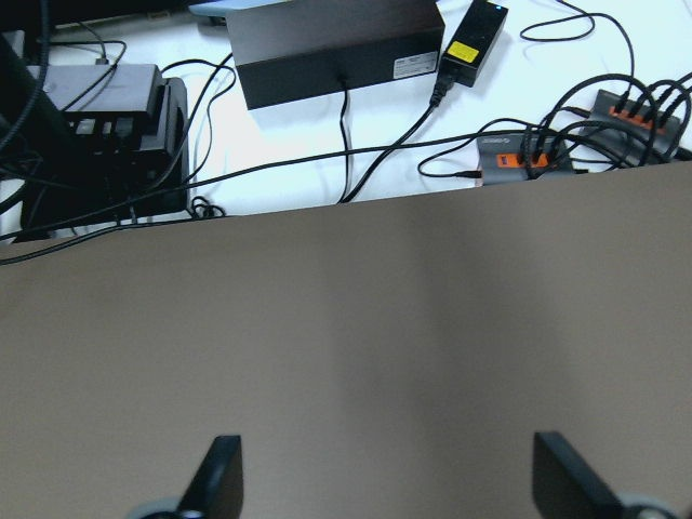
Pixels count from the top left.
* **lens-to-point at (367, 197) distance (cm):** 50
* **lens-to-point at (323, 162) distance (cm):** 51
* **lens-to-point at (112, 402) distance (cm):** 35
* **lens-to-point at (664, 334) distance (cm):** 38
* **lens-to-point at (298, 42) distance (cm):** 49
